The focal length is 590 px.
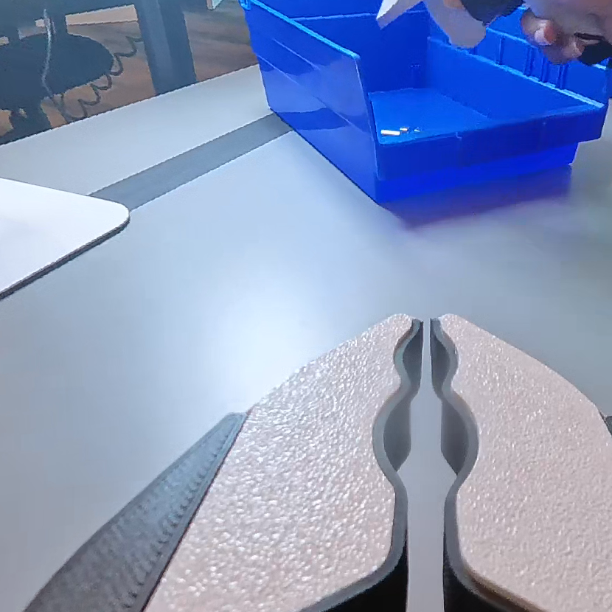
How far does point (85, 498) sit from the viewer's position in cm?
24.7

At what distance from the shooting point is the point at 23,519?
0.24 m

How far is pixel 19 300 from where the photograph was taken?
37.6 centimetres

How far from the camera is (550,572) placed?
6.4cm

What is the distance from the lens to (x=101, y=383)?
12.03 inches

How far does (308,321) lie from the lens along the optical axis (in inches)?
13.11

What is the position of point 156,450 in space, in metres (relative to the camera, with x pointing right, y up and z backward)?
(-0.059, -0.063, -0.264)

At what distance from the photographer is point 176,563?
74 millimetres

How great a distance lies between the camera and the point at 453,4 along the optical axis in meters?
0.38

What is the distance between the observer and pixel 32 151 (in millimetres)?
582
